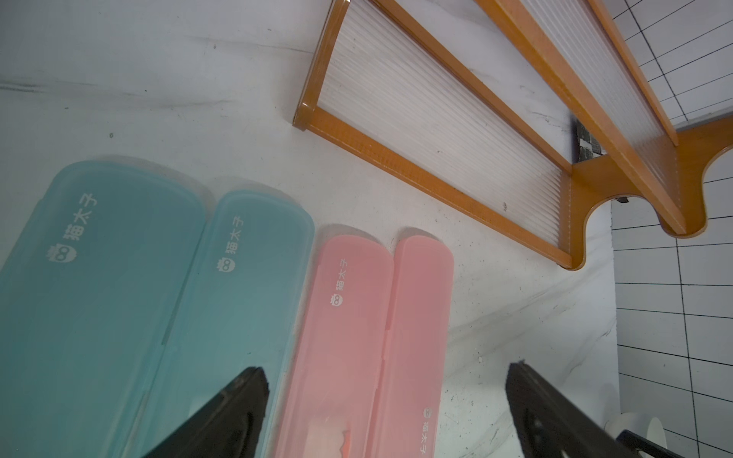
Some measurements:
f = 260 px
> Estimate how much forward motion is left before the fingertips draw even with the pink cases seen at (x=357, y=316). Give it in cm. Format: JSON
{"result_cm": 10.9}
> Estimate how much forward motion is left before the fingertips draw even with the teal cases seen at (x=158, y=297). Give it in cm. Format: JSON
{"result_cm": 6.1}
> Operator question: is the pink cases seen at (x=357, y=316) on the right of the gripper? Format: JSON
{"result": false}
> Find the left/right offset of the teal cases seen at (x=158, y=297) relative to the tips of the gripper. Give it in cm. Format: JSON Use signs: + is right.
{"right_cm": -13.4}
